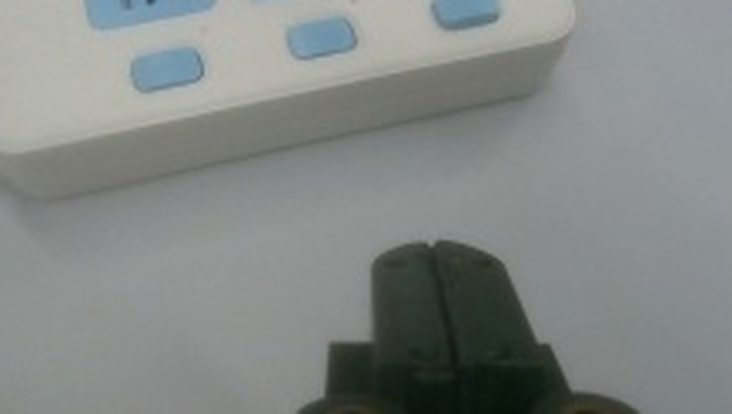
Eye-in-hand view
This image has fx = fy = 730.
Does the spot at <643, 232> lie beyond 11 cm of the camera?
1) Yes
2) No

1)

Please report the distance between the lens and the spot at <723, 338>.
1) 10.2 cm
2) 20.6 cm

2)

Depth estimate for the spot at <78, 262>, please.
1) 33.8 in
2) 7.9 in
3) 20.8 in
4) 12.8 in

2)

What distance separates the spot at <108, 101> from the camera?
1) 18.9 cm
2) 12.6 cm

1)

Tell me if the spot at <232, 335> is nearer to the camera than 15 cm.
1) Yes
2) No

2)

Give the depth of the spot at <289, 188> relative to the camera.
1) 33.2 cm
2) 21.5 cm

2)

